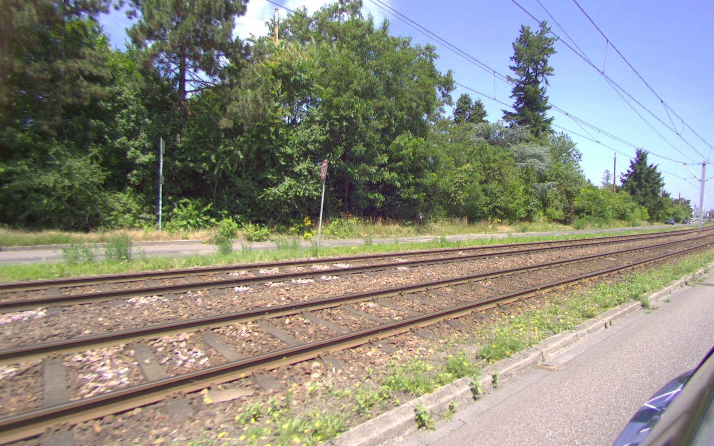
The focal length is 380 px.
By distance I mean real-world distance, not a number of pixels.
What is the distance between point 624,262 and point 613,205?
47.5 meters

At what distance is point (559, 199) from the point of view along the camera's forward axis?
41893mm

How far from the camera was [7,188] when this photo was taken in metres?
11.5

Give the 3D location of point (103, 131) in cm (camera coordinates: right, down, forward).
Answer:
(-994, -346, 1467)

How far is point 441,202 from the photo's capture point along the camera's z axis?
29260mm

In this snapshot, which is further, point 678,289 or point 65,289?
point 678,289

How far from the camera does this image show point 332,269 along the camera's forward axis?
9.44 m

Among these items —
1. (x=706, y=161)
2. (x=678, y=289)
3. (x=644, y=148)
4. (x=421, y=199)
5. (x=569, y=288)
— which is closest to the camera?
(x=569, y=288)

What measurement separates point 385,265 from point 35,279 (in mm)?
7209

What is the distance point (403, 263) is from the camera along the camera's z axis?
9.95 meters

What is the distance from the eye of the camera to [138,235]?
46.1 feet

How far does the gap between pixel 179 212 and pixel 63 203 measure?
385 cm

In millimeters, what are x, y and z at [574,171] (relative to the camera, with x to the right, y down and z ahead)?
(24144, -5536, 42057)

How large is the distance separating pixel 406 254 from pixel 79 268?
28.2ft

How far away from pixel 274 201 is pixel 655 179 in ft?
295

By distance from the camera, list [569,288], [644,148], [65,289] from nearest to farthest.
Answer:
1. [65,289]
2. [569,288]
3. [644,148]

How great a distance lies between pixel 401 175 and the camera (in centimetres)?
2265

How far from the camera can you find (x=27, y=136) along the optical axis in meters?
14.5

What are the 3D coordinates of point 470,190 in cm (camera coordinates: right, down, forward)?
(868, -241, 2891)

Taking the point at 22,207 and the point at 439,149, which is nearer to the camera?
the point at 22,207

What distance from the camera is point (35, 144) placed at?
13281 mm

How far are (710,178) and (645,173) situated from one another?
4524 centimetres

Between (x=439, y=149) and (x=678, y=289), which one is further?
(x=439, y=149)
